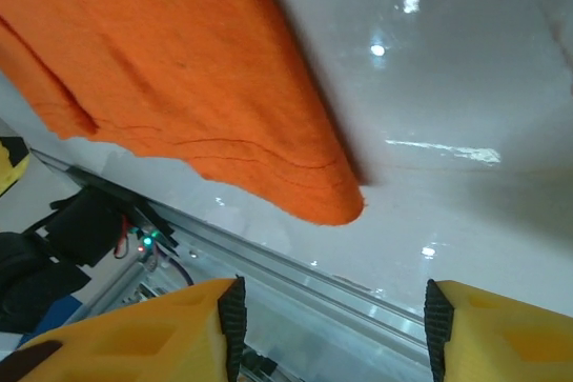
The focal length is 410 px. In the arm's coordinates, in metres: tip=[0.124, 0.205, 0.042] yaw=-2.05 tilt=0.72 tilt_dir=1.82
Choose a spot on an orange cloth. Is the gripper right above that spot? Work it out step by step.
Orange cloth: pixel (144, 38)
Going straight down, the gripper lands at: (407, 189)
Gap right in the picture ≈ -0.094 m
Gap up in the picture ≈ 0.012 m
Picture right, in the arm's axes = (cos(yaw), sin(yaw)) = (cos(-2.05), sin(-2.05)) = (-0.461, -0.887)
Picture up, in the arm's axes = (-sin(yaw), cos(yaw)) = (0.887, -0.461)
Move = gap right × picture right + gap up × picture up = -0.094 × (-0.461, -0.887) + 0.012 × (0.887, -0.461) = (0.054, 0.078) m
Target = tip + move = (0.124, 0.205) + (0.054, 0.078) = (0.178, 0.283) m
Length of the move = √(0.054² + 0.078²) = 0.095 m
Lined up (within 0.02 m)? 0.095 ≥ 0.02, so no
